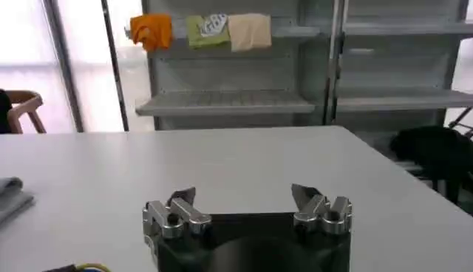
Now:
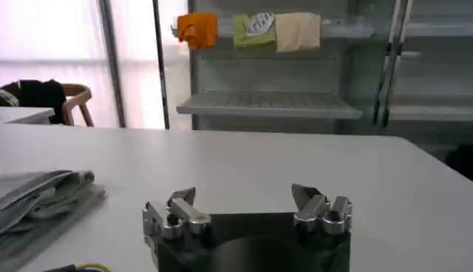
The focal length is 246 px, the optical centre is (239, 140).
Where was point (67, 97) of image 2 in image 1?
[13, 105]
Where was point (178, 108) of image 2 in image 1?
[138, 110]
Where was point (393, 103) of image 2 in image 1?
[340, 96]
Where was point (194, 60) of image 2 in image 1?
[152, 62]
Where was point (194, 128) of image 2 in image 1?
[156, 128]
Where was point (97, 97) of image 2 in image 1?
[50, 102]
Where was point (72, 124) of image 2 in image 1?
[19, 132]
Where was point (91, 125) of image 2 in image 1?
[43, 131]
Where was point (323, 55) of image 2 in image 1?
[277, 53]
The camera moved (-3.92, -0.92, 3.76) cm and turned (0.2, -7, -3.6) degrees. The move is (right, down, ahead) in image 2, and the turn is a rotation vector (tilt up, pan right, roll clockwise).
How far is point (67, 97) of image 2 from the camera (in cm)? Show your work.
In image 1: (13, 105)
Lens distortion: small
Without the rotation = (13, 105) rotated by (-0.2, 7, 3.6) degrees = (65, 97)
Shift in x = 65 − 67 = -2 px, too small to triangulate
Depth by eye ≈ 182.1 cm
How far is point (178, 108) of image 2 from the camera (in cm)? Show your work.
In image 1: (138, 110)
Lens distortion: small
Without the rotation = (138, 110) rotated by (-0.2, 7, 3.6) degrees = (174, 107)
Shift in x = 174 − 178 = -4 px, too small to triangulate
Depth by eye ≈ 123.2 cm
